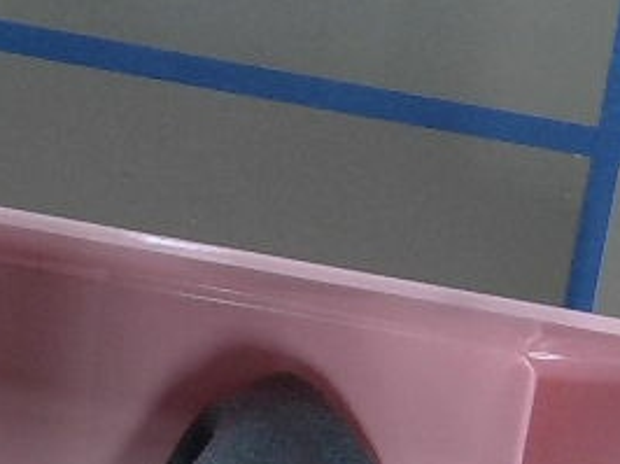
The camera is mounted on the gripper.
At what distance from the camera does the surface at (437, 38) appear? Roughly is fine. 15 inches.
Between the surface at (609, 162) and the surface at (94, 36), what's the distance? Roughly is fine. 7 inches.
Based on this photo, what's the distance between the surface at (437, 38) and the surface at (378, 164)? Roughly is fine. 2 inches.
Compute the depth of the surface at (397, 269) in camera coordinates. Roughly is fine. 15 inches.
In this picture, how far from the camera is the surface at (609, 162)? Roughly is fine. 15 inches.
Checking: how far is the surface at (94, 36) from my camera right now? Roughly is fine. 15 inches.
